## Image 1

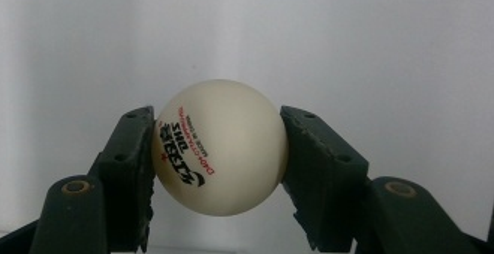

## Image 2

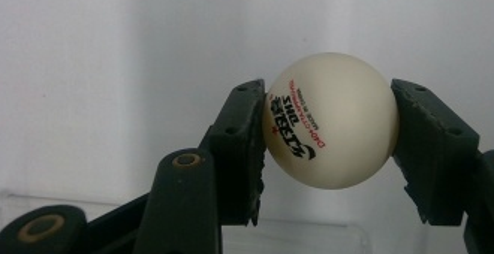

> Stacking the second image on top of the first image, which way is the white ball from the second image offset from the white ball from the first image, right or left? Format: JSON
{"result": "right"}
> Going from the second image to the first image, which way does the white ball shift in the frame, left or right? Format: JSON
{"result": "left"}
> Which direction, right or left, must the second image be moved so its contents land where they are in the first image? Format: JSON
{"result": "left"}
